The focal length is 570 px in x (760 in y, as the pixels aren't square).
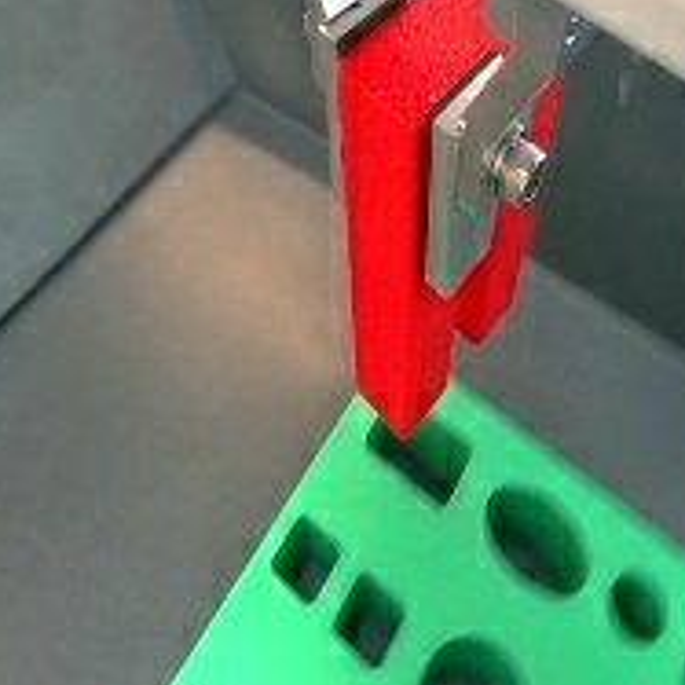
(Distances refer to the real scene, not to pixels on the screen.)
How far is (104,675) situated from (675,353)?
0.392m

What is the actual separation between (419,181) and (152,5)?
0.456 meters

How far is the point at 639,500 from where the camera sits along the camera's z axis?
0.343 metres

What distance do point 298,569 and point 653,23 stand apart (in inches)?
11.43

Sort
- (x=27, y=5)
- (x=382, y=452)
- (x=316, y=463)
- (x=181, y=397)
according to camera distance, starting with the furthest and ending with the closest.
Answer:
(x=27, y=5)
(x=181, y=397)
(x=382, y=452)
(x=316, y=463)

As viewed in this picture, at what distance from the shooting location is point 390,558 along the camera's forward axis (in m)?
0.285

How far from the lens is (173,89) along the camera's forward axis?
500 mm

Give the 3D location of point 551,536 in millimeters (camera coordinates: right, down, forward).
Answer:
(115, 80, 308)

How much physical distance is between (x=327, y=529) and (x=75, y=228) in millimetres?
287

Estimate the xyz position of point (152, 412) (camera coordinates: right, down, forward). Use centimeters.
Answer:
(-12.5, 3.4, 38.4)

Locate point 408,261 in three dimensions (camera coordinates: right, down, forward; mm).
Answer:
(16, -14, 134)

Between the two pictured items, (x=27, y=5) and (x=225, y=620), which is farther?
(x=27, y=5)

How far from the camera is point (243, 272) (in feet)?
1.428

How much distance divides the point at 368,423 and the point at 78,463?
188 mm

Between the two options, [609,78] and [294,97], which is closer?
[609,78]

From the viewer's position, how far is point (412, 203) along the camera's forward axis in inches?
4.76

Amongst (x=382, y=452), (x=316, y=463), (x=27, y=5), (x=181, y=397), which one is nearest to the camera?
(x=316, y=463)

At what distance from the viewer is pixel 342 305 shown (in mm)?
418

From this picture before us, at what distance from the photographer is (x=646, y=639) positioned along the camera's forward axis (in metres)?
0.280

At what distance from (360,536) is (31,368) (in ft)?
0.842

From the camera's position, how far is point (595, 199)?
379mm

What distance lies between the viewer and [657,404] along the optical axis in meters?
0.372

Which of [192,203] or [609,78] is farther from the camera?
[192,203]
